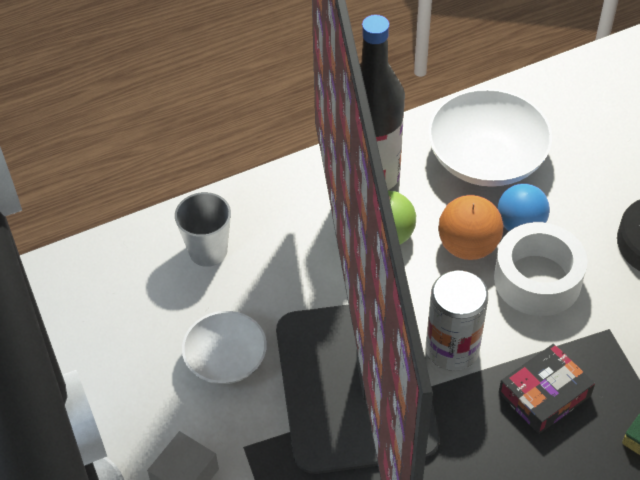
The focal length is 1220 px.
- Say how much deeper the bowl at x=490, y=136 sits than the can at x=456, y=320. A rough figure will do. Reply in plain English.
- In this image, the bowl at x=490, y=136 is behind the can at x=456, y=320 by roughly 31 cm.
- is the spot at x=566, y=75 further away than 100 cm from cam
Reply YES or NO.
- YES
- Depth estimate for the cup at x=202, y=221, please. A rough figure will do. Reply in plain English.
- Relative to the camera, the cup at x=202, y=221 sits at a depth of 158 cm.
- What distance separates the monitor at x=372, y=296 from the camera? A rough figure will do. Reply in plain English.
- Along the camera's viewing axis, the monitor at x=372, y=296 is 111 cm out.
